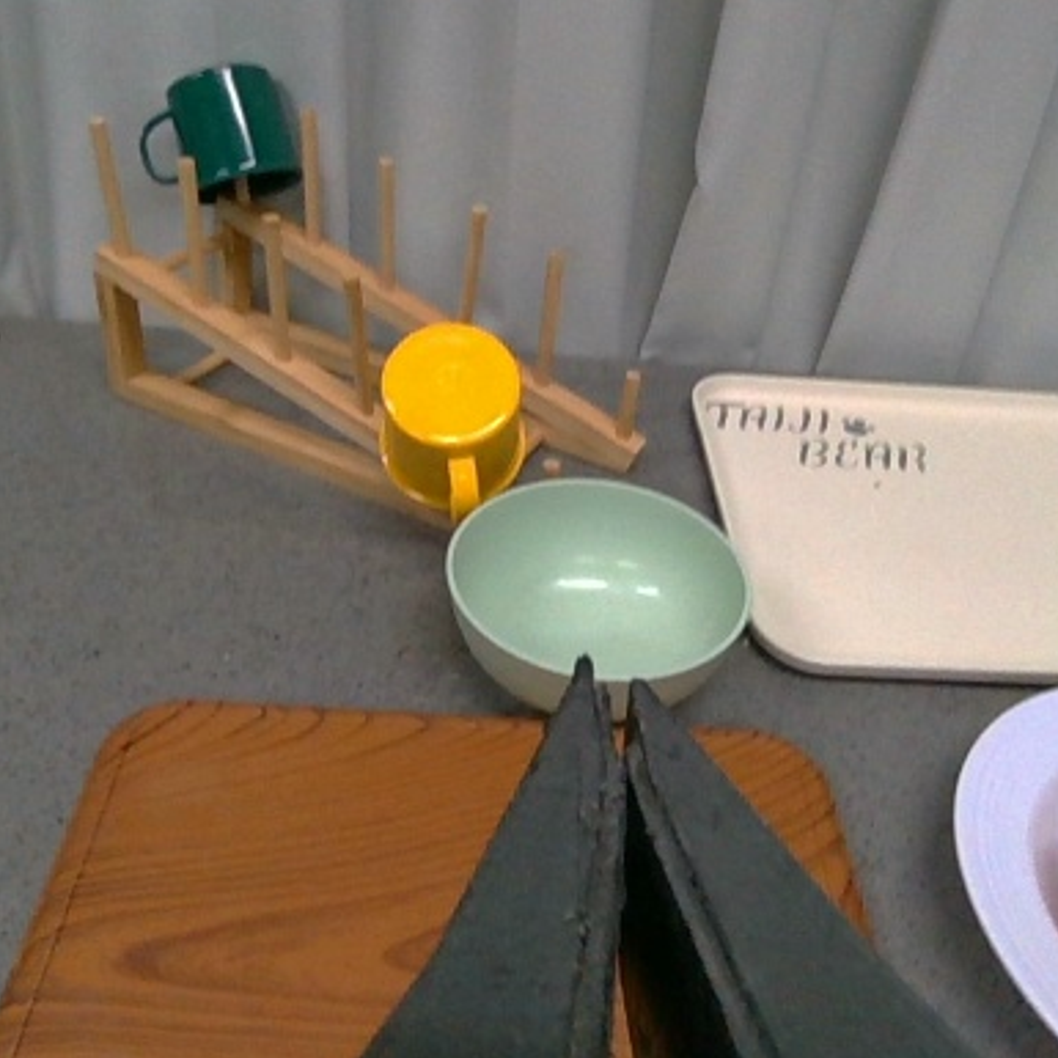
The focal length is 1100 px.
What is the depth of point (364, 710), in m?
0.479
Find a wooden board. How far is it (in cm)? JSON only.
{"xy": [265, 867], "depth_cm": 41.1}
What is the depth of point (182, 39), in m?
0.672
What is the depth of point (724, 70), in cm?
64.5
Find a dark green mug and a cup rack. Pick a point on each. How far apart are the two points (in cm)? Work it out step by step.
Dark green mug: at (229, 114), depth ≈ 65.7 cm
Cup rack: at (278, 347), depth ≈ 62.6 cm
Difference in the image plane ≈ 15.0 cm
Depth difference = 65.7 - 62.6 = 3.1 cm
Distance = sqrt(difference in the image plane^2 + depth difference^2) = sqrt(15.0^2 + 3.1^2) = 15.3 cm
